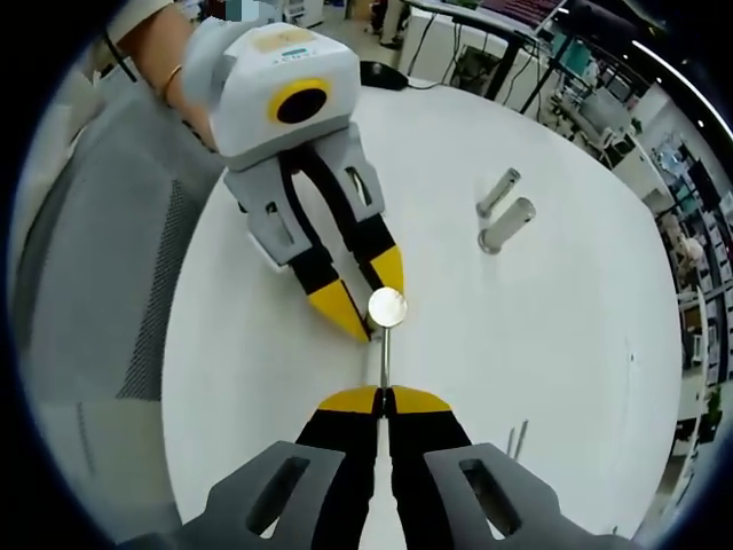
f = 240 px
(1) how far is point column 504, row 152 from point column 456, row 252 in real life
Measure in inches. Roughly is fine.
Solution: Straight line: 8 inches.
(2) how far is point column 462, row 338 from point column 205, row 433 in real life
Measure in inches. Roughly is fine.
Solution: Straight line: 9 inches.
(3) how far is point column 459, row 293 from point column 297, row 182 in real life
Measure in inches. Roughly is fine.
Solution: Straight line: 7 inches.
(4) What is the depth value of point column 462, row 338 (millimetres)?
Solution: 183 millimetres or so.
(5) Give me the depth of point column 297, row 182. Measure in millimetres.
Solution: 212 millimetres.
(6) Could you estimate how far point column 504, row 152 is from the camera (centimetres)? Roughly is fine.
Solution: Roughly 28 centimetres.
